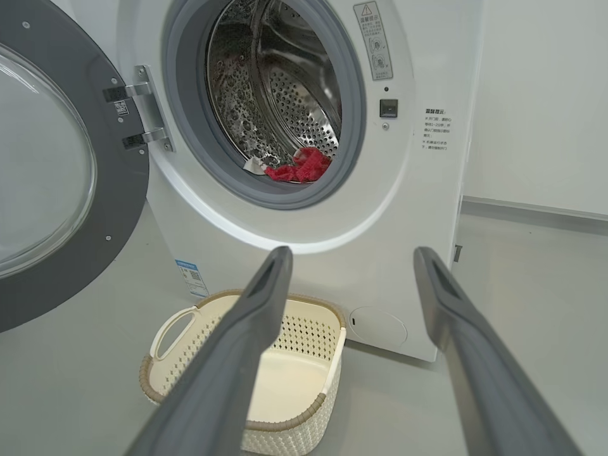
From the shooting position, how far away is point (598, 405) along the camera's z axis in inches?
17.10

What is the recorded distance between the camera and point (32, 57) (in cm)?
40.2

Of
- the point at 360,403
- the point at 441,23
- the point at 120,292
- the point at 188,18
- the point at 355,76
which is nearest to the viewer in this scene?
the point at 441,23

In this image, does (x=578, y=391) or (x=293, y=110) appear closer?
(x=578, y=391)

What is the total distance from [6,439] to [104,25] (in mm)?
693

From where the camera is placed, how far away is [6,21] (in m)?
0.378

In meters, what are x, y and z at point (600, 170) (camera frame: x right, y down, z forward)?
(0.754, -0.153, 0.716)

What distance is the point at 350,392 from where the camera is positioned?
533 mm

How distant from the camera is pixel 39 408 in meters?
0.590

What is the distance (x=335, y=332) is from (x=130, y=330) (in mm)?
499

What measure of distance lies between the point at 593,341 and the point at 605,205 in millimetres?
429

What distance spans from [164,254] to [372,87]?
843 mm

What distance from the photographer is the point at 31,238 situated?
42.9 centimetres

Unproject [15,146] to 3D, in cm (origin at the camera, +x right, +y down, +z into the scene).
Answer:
(-33.8, -9.5, 40.2)

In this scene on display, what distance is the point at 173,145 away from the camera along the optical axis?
55.9 centimetres

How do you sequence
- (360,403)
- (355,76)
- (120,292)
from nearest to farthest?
(355,76)
(360,403)
(120,292)

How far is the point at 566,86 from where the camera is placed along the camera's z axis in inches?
26.43

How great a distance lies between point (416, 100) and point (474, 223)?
749 mm

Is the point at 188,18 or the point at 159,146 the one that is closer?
the point at 188,18

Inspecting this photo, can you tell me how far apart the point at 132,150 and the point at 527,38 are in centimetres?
83.3

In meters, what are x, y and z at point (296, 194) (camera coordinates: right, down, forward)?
(-0.010, -0.052, 0.490)

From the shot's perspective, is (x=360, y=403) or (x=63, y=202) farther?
(x=360, y=403)

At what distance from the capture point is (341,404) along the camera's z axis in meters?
0.517
